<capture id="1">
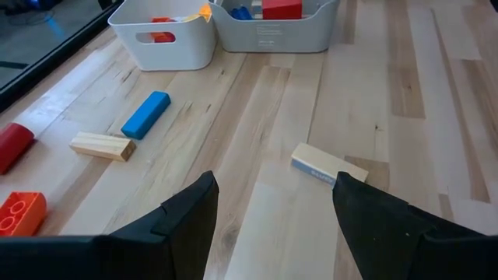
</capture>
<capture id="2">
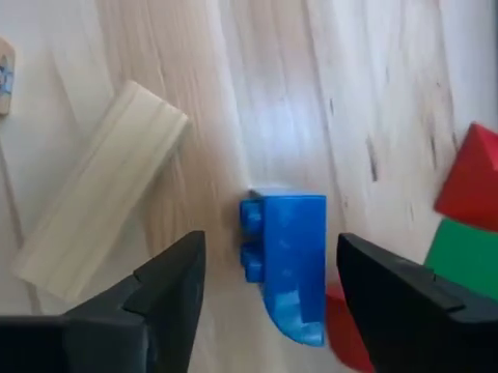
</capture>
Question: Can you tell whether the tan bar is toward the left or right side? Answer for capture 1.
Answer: Right

